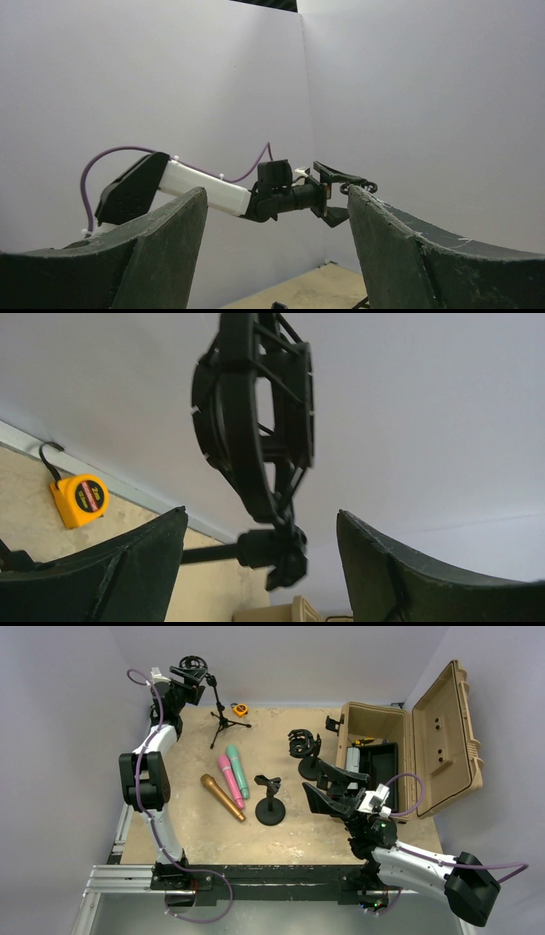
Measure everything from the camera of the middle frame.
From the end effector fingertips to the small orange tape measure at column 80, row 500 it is 10.9 inches.
